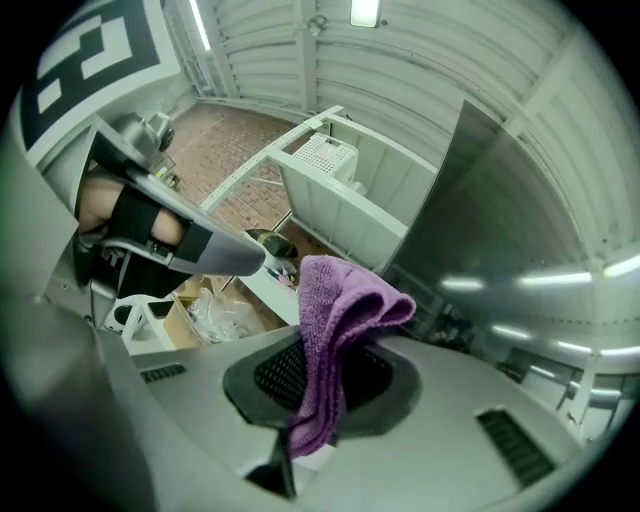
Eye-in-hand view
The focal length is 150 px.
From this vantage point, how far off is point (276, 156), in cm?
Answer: Looks like 57.0 centimetres.
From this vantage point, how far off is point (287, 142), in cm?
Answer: Looks like 61.0 centimetres.
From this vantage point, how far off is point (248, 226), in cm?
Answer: Looks like 118.9 centimetres.
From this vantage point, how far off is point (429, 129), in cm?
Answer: Looks like 105.5 centimetres.
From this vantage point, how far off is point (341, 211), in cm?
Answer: Looks like 66.8 centimetres.
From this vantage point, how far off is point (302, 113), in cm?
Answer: Looks like 148.9 centimetres.
